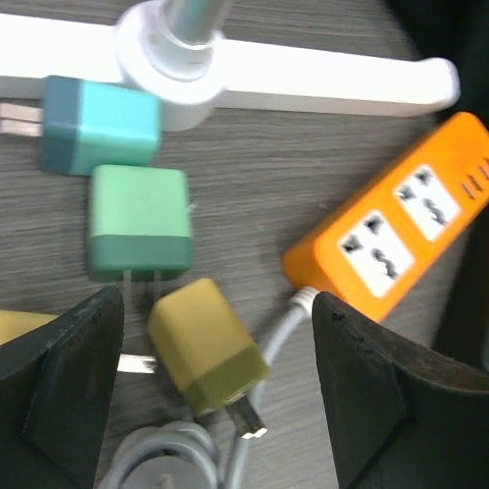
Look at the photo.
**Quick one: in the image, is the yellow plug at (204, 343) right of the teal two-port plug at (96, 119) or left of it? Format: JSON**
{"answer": "right"}

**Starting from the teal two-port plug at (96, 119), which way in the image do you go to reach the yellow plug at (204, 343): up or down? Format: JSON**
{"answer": "down"}

